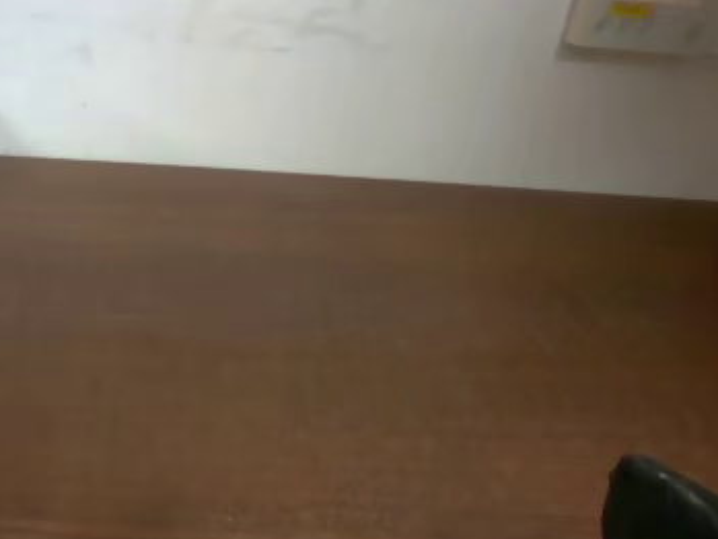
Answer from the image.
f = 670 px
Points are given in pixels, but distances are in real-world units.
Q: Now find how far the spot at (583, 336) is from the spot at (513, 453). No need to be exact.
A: 14cm.
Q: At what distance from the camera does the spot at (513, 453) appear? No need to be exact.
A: 36cm.
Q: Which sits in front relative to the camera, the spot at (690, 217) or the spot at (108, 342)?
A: The spot at (108, 342).
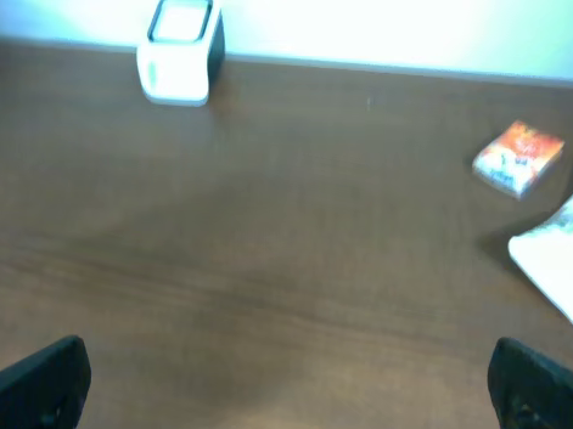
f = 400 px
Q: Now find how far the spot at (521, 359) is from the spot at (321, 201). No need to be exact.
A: 30cm.
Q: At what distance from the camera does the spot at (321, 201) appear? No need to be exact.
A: 38cm.
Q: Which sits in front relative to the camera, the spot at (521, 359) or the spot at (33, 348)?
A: The spot at (521, 359).
